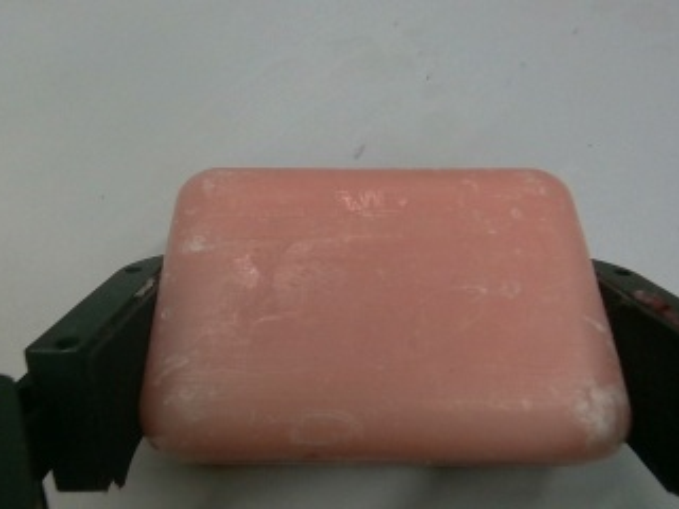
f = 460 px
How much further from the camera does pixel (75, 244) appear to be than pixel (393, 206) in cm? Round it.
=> My estimate is 3 cm.
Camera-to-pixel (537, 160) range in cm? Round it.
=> Roughly 13 cm.
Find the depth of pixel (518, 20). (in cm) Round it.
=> Maybe 15 cm.
